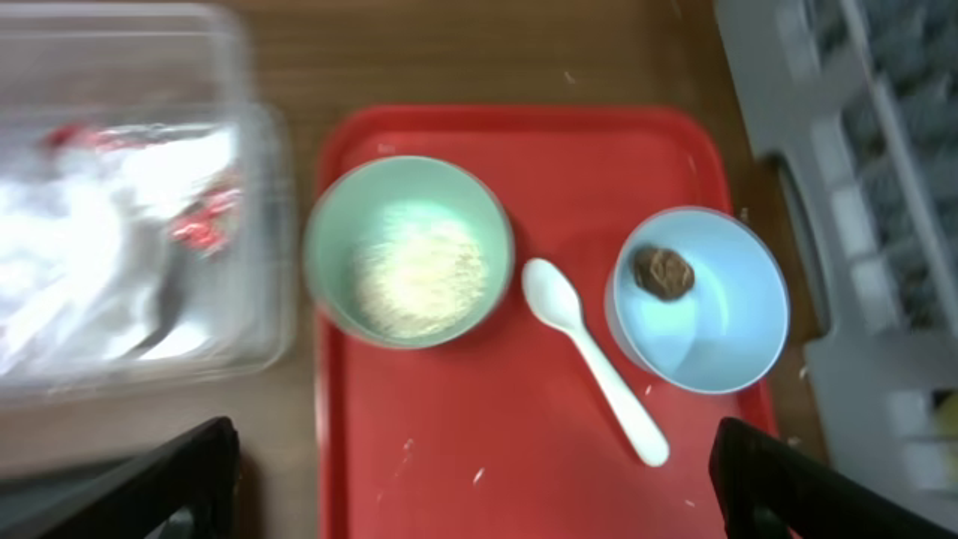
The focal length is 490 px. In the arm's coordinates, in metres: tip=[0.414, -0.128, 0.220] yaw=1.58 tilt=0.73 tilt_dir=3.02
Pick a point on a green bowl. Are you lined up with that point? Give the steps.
Green bowl: pixel (394, 181)
Going straight down, the gripper lands at: (437, 416)
Offset right in the picture ≈ -0.034 m
Offset up in the picture ≈ 0.146 m
Picture right, in the arm's axes = (cos(yaw), sin(yaw)) = (cos(1.58), sin(1.58)) = (-0.009, 1.000)
Picture up, in the arm's axes = (-sin(yaw), cos(yaw)) = (-1.000, -0.009)
Move = offset right · picture right + offset up · picture up = -0.034 · (-0.009, 1.000) + 0.146 · (-1.000, -0.009) = (-0.146, -0.035) m
Target = tip + move = (0.414, -0.128) + (-0.146, -0.035) = (0.268, -0.163) m
Distance to move = √((-0.146)² + (-0.035)²) = 0.150 m
Lined up (within 0.02 m)? 0.150 ≥ 0.02, so no
